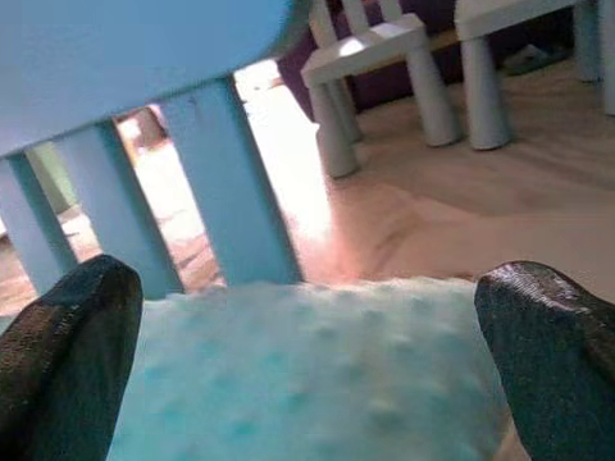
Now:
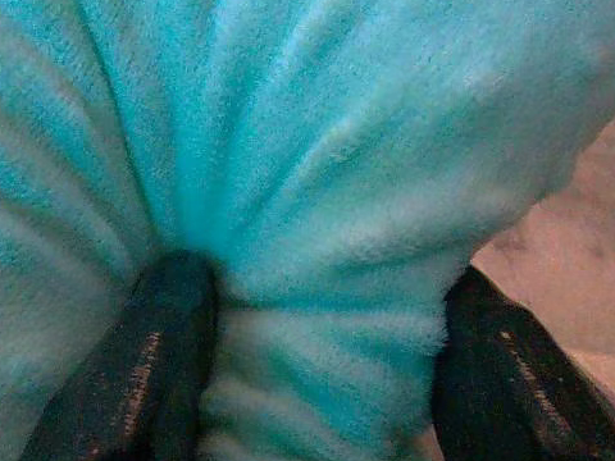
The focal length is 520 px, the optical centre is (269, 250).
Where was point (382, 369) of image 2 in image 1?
out of view
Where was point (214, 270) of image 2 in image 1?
out of view
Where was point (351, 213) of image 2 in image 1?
out of view
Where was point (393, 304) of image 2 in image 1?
out of view
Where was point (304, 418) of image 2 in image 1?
out of view
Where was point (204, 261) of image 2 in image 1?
out of view
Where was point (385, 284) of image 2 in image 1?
out of view
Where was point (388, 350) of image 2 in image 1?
out of view
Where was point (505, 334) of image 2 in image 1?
on the gripper
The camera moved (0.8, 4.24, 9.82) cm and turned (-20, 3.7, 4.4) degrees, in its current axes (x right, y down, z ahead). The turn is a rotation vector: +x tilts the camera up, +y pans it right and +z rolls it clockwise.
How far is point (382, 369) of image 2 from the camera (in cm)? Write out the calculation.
In image 1: out of view, so can't triangulate
Depth ≈ 8.3 cm
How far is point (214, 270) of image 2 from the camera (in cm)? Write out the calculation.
In image 1: out of view, so can't triangulate
Depth ≈ 9.9 cm
